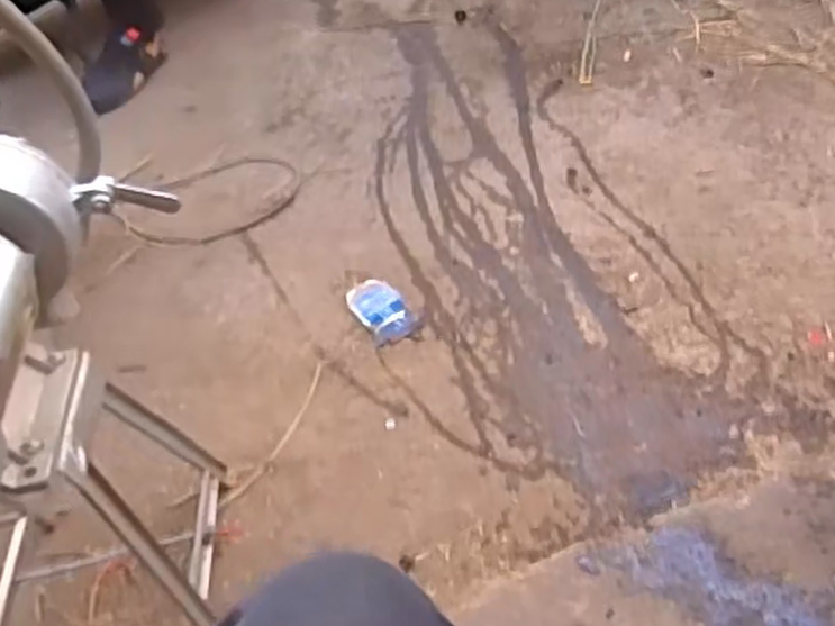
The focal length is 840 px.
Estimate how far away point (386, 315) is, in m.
1.282
